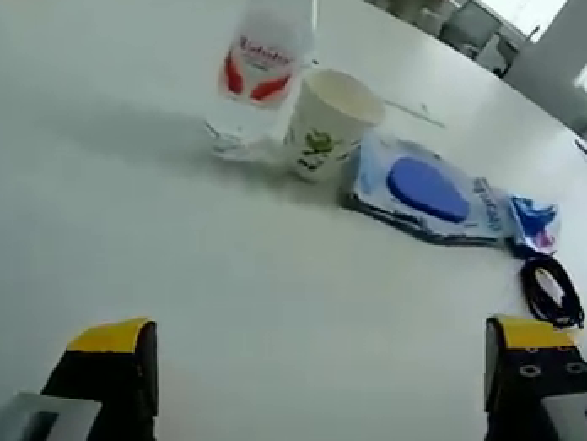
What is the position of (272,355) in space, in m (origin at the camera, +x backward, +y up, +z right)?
(-0.208, -0.083, -0.014)

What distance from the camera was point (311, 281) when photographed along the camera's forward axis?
0.252 m

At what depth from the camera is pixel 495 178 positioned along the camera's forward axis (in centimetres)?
48.7

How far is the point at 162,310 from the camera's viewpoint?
198mm

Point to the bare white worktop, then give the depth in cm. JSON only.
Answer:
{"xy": [24, 188], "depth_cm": 19.5}

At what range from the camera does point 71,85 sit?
26.3 cm

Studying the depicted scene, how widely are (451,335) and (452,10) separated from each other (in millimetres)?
3530

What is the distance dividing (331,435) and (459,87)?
0.766 m

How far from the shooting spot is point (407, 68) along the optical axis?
0.631 meters

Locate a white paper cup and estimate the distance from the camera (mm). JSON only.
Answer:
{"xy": [331, 124], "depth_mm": 260}

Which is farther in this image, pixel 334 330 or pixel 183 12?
pixel 183 12

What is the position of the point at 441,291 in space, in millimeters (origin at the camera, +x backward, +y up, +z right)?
(-294, -66, 129)

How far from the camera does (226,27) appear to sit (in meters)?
0.437

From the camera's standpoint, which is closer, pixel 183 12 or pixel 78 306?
pixel 78 306

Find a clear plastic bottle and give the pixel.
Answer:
(262,53)

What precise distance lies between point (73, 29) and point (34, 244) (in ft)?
0.902

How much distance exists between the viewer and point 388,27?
0.779 metres

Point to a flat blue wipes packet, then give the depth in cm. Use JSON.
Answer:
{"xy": [430, 193], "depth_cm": 35.7}

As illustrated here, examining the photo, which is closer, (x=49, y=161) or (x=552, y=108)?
(x=49, y=161)

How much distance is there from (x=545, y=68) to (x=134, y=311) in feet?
10.902

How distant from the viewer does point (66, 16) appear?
315 millimetres
